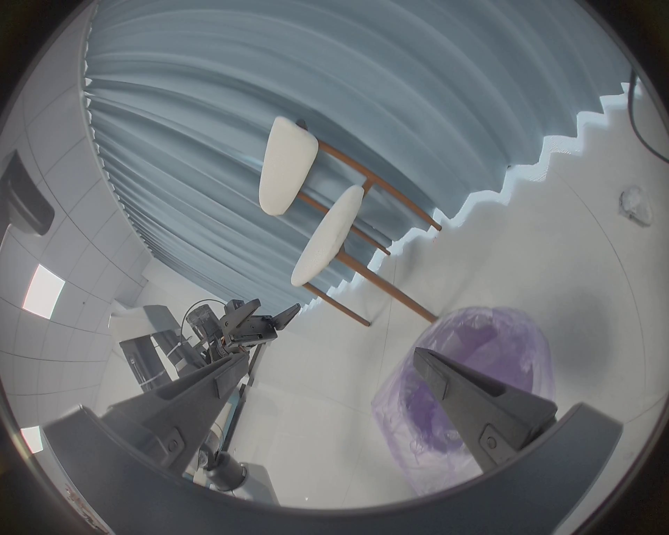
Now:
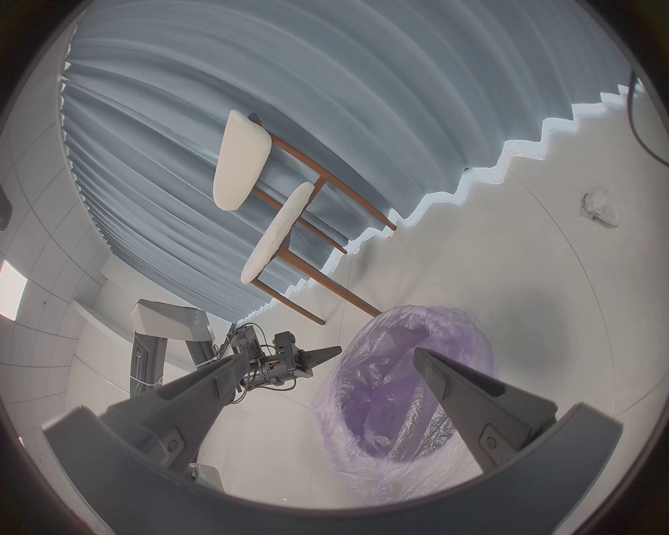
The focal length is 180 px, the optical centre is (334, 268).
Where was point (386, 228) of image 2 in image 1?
[431, 228]
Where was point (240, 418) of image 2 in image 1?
[273, 416]
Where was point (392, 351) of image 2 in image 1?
[459, 350]
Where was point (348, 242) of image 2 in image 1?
[391, 243]
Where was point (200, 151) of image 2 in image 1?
[242, 158]
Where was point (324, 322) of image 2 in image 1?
[370, 324]
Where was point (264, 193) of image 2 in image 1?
[309, 197]
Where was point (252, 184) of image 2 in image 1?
[297, 189]
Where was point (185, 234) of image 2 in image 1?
[229, 239]
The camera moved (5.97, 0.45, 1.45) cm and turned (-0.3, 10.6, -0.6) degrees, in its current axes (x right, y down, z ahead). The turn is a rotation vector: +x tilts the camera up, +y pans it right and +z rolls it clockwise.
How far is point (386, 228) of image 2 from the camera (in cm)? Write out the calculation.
Same point in image 1: (431, 228)
Lens distortion: too large to triangulate
Estimated depth ~ 84.3 cm
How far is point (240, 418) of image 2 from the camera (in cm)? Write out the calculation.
Same point in image 1: (273, 416)
Lens distortion: too large to triangulate
Estimated depth ~ 106.4 cm
